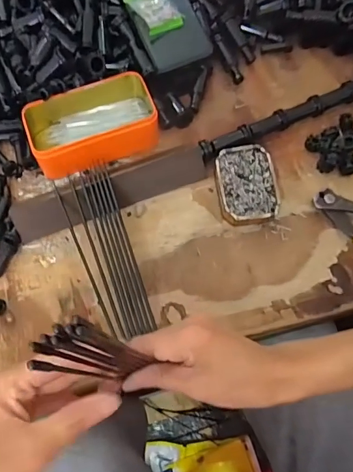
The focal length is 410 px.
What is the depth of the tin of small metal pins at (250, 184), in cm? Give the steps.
Opposite edges: (246, 145), (246, 224)
Actual span ~ 8.7 cm
Span in the image = 224 - 145 = 79 px
Depth = focal length * actual span / span in the image = 410 * 8.7 / 79 = 45.2 cm
